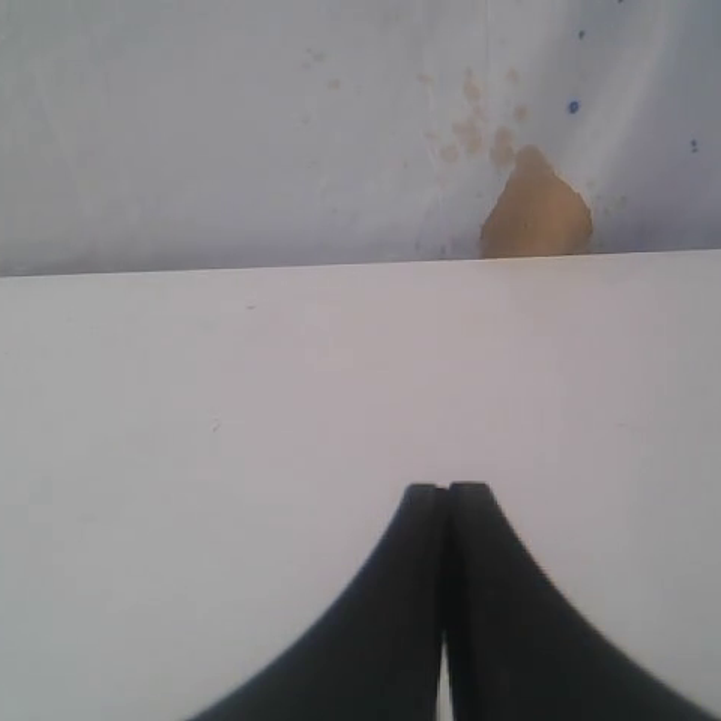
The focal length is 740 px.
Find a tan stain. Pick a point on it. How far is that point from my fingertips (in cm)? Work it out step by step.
Where the fingertips would meet: at (444, 524), depth ~ 12.0 cm
Tan stain: at (502, 150), depth ~ 69.5 cm
Ahead = object depth - fingertip depth = 69.5 - 12.0 = 57.5 cm
Right of the fingertips ~ 6.2 cm
Down from the fingertips ~ -19.8 cm
Straight-line distance = sqrt(ahead**2 + right**2 + down**2) = sqrt(57.5**2 + 6.2**2 + (-19.8)**2) = 61.1 cm
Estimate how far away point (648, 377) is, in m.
0.510
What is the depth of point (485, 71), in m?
0.655
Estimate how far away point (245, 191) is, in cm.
72.0
